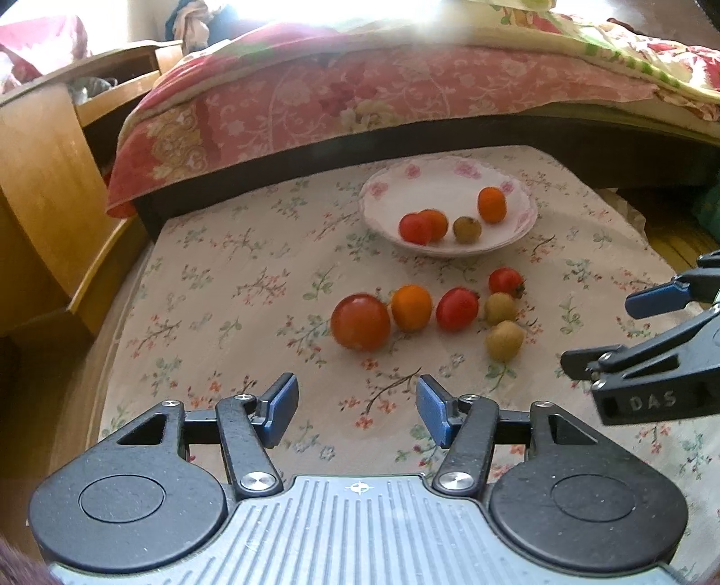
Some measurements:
Where along the depth axis is the red tomato at (458, 307), counting from the camera?
Answer:
Around 240 millimeters.
Where along the depth axis is the brown fruit at (503, 342), counting from the camera?
Answer:
Around 217 millimeters.
Where along the depth axis is the white flowered plate at (446, 183), counting from the camera?
Answer:
Around 373 millimeters.
